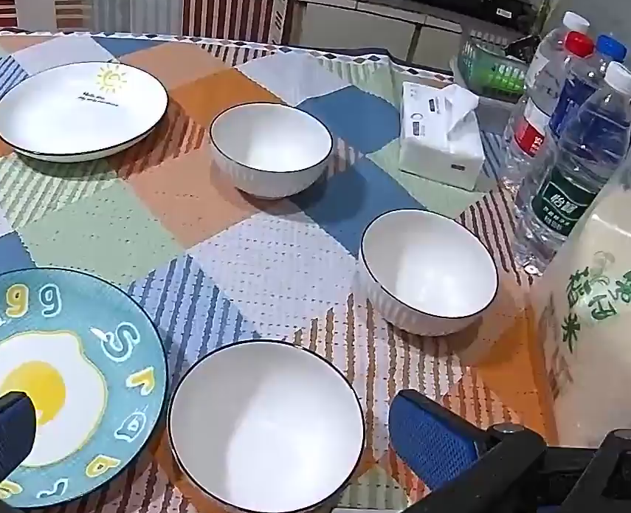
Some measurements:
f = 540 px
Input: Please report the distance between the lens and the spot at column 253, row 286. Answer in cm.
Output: Looks like 46.5 centimeters.
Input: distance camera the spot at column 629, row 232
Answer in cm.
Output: Close to 36.5 centimeters.
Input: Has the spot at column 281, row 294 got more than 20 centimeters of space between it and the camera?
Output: yes
